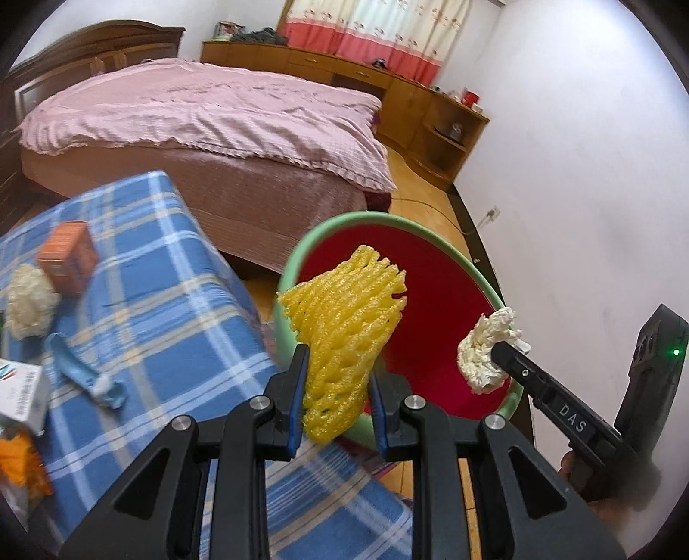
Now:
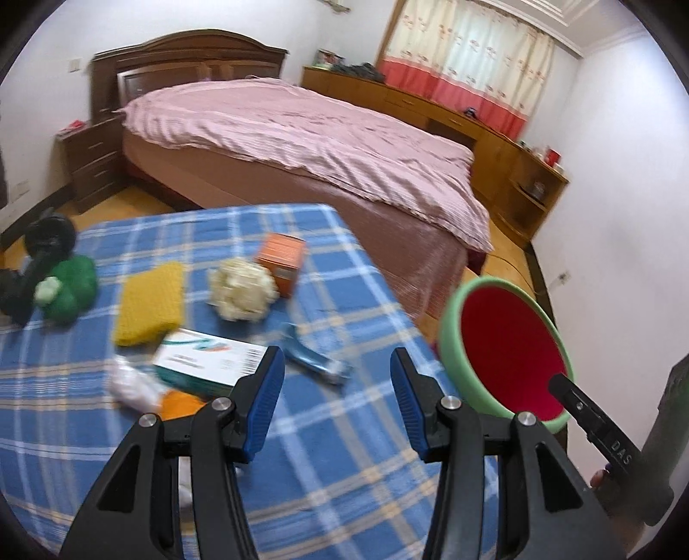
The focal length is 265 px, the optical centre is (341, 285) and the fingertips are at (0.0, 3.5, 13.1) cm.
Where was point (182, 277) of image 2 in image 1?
out of view
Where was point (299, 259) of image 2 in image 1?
[72, 248]
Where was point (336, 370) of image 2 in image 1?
[100, 389]
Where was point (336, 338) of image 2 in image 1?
[116, 341]
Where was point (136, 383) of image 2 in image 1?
out of view
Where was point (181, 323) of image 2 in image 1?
out of view
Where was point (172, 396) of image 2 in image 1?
out of view
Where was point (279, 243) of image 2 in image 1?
[60, 234]
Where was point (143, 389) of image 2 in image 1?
out of view
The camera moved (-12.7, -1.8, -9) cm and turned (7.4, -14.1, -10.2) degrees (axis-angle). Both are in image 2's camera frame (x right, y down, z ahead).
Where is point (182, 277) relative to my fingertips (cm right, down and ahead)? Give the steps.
Same point in image 1: out of view, so can't triangulate
Depth: about 22.7 cm
Right of the camera: about -15.6 cm
Down from the camera: about -0.8 cm
Offset = (right, down, depth) - fingertips = (-15.6, -0.8, 22.7) - (0.0, 3.5, 13.1) = (-15.6, -4.3, 9.6) cm
Between the fingers? no
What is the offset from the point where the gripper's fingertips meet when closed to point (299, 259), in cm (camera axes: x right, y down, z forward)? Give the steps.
Same point in image 1: (72, 248)
Lens distortion: too large to triangulate
Depth: about 26.3 cm
Right of the camera = (x - centre x) * depth / focal length = (299 - 341) * 26.3 / 265 = -4.2 cm
Down from the camera = (y - centre y) * depth / focal length = (259 - 285) * 26.3 / 265 = -2.6 cm
Offset = (right, down, depth) - fingertips = (-4.2, -2.6, 26.3) - (0.0, 3.5, 13.1) = (-4.2, -6.1, 13.2) cm
Between the fingers? no
